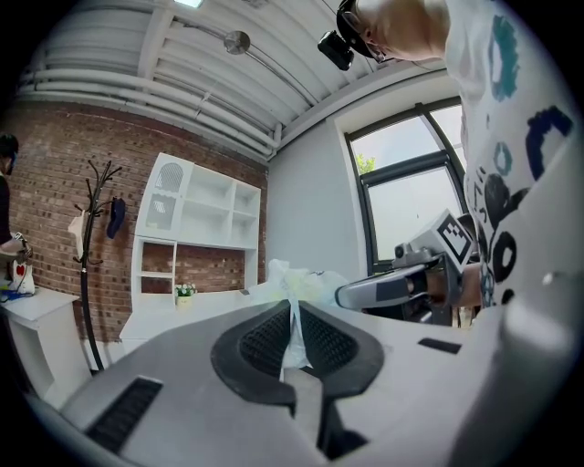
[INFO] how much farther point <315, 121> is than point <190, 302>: 51.6 cm.
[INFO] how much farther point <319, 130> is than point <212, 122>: 29.9 cm.
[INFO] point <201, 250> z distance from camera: 119.6 cm.
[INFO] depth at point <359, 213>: 113.1 cm.
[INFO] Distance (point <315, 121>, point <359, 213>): 127.1 cm.
